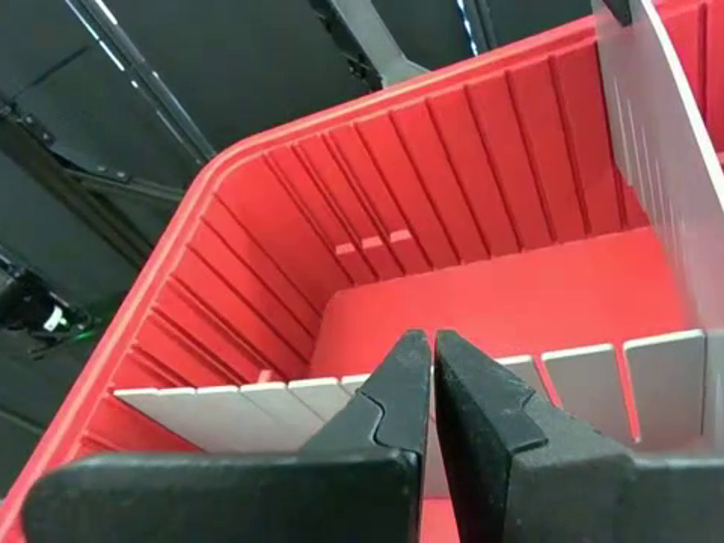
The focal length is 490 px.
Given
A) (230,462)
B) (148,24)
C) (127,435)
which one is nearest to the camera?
(230,462)

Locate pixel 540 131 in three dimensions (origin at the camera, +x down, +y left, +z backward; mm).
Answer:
(-115, -148, -397)

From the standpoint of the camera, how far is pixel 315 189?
1.552ft

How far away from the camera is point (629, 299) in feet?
1.33

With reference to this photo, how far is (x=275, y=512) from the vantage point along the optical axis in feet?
0.12

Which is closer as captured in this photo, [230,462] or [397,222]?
[230,462]

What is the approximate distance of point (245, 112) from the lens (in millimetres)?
846

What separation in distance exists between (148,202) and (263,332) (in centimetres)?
21.2

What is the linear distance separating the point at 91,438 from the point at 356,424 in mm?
285

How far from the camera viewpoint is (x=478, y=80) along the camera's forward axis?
14.89 inches

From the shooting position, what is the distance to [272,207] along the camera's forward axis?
1.571 ft

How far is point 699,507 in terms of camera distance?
34 mm

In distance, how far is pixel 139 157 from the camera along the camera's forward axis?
0.88 meters

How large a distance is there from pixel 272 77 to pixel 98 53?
0.26 m

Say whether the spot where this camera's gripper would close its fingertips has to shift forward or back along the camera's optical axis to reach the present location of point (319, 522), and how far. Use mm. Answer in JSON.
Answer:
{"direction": "back", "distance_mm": 73}

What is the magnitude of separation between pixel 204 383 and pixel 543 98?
0.34 metres

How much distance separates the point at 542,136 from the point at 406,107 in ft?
0.38

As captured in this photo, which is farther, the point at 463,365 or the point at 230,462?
the point at 463,365

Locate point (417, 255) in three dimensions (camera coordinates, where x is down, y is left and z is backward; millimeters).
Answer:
(-17, -58, -517)

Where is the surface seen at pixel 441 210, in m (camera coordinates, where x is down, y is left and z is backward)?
(-0.059, -0.077, -0.472)

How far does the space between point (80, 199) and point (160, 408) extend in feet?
1.05

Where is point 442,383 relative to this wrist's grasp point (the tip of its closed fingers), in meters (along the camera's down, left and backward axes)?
(0.003, 0.001, 0.020)

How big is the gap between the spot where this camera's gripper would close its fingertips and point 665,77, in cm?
16.1

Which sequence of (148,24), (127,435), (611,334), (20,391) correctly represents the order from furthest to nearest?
1. (20,391)
2. (148,24)
3. (611,334)
4. (127,435)

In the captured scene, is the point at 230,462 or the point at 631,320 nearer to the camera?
the point at 230,462

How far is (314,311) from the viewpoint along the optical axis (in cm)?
53.9

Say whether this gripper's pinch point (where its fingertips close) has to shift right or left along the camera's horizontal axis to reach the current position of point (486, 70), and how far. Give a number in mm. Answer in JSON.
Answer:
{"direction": "right", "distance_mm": 81}
